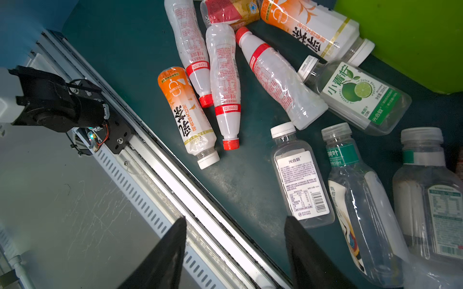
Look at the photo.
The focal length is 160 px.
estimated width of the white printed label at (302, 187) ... 5 cm
